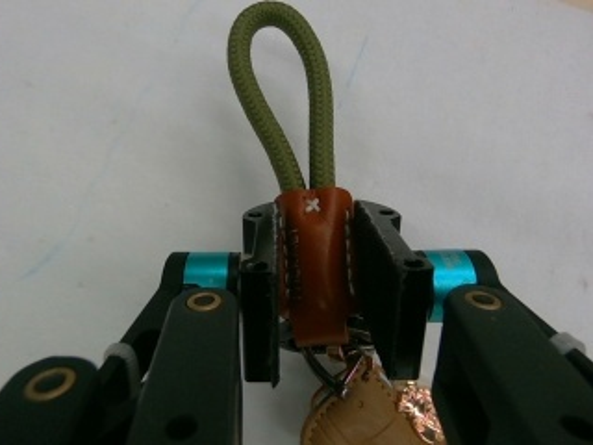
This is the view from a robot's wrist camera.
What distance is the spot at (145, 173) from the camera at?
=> About 14.4 cm
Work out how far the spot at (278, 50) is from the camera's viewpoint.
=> About 16.1 cm
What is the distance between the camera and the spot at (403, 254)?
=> About 7.6 cm
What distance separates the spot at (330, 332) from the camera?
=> About 9.0 cm
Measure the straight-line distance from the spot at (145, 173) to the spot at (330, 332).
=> About 9.3 cm
